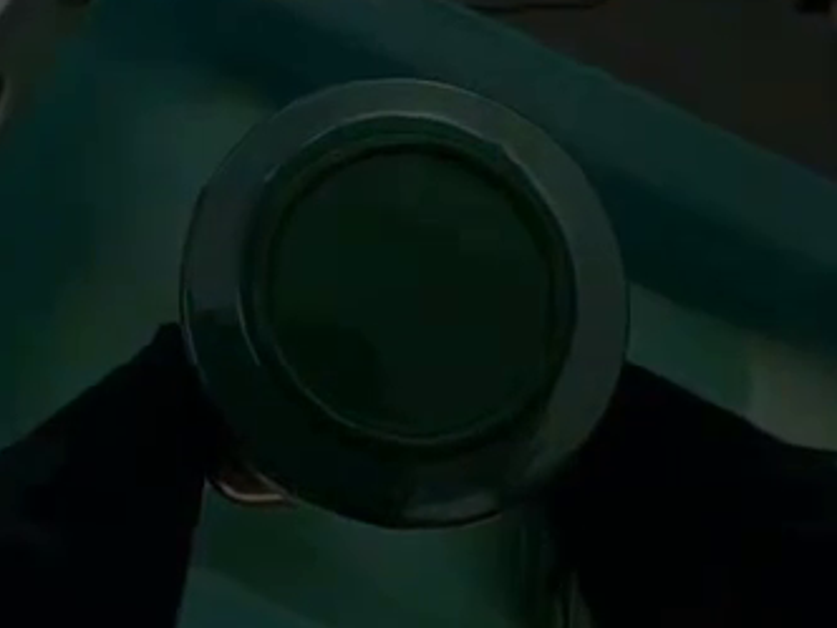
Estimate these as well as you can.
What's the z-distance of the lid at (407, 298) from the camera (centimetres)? 8cm.
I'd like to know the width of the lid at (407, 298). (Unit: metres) 0.04m.
